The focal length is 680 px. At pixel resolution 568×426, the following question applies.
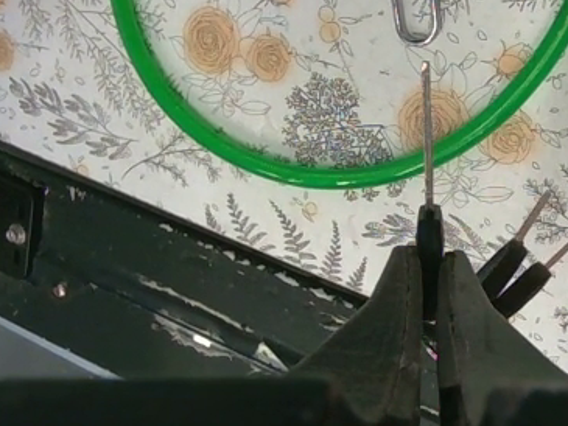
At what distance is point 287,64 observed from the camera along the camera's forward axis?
1.282 feet

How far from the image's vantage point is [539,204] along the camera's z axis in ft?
1.079

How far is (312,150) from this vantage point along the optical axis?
1.291 feet

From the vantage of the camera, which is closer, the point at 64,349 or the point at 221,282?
the point at 221,282

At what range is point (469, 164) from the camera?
0.345 m

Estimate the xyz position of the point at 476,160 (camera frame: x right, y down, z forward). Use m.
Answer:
(0.101, -0.027, 0.342)

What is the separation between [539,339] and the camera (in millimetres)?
344

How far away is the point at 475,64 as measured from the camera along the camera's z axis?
0.332 meters

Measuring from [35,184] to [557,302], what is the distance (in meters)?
0.364

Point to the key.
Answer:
(427, 136)

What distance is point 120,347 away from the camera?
0.499 meters

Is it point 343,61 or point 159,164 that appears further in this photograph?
point 159,164

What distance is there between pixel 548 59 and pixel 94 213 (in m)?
0.321

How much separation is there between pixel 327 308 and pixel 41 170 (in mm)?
231

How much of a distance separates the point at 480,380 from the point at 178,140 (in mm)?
382

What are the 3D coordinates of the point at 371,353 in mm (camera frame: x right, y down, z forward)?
(12, 18, 89)

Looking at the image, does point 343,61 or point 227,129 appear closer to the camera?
point 343,61

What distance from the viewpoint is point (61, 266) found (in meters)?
0.515
